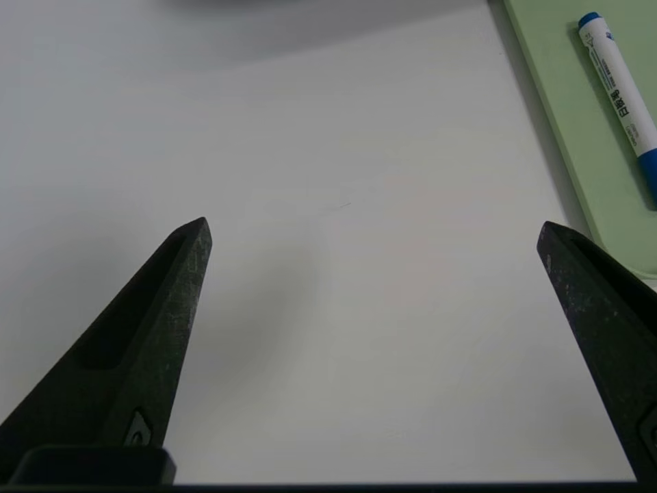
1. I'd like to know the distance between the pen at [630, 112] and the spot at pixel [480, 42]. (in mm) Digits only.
110
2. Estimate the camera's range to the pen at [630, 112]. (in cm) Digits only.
27.6
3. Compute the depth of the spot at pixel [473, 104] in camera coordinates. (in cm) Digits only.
30.2
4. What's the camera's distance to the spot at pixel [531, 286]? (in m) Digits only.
0.270
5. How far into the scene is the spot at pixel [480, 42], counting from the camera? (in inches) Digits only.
12.3
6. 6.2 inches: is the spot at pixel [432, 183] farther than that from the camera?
yes
